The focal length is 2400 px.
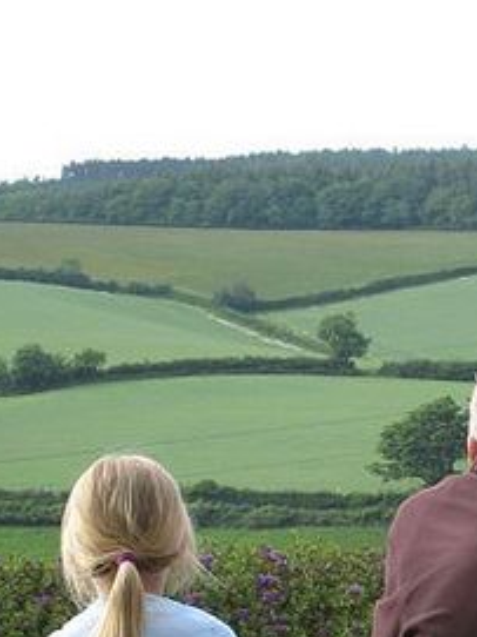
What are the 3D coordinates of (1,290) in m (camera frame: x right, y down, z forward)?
(-4.02, -0.47, 40.82)

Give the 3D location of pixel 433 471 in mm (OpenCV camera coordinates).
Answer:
(2636, 2063, 32307)

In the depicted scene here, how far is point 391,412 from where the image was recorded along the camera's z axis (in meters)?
35.0

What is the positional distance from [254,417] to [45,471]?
13.4 ft

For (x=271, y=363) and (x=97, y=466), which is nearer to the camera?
(x=97, y=466)

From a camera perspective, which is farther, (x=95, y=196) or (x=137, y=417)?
(x=95, y=196)

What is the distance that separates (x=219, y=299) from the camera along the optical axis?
42.3 meters

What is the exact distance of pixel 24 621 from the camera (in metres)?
11.8

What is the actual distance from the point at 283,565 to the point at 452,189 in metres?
31.5

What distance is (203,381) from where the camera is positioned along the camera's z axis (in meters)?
37.3

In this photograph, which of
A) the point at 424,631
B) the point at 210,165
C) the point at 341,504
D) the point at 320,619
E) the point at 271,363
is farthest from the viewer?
the point at 210,165

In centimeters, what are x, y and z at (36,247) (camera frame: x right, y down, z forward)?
(-360, -125, 4303)

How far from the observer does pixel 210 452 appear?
33855 millimetres

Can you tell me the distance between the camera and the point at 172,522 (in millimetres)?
6420

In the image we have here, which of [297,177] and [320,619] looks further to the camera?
[297,177]

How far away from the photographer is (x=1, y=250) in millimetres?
42389

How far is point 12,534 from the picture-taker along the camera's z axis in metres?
30.9

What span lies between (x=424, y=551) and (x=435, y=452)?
25947 mm

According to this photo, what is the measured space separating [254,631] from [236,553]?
3.32 feet

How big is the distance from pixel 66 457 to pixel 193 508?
9.02 feet

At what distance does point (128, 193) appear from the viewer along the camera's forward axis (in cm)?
4503

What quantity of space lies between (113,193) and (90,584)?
127 ft

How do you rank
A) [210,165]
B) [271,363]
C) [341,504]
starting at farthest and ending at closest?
[210,165] → [271,363] → [341,504]
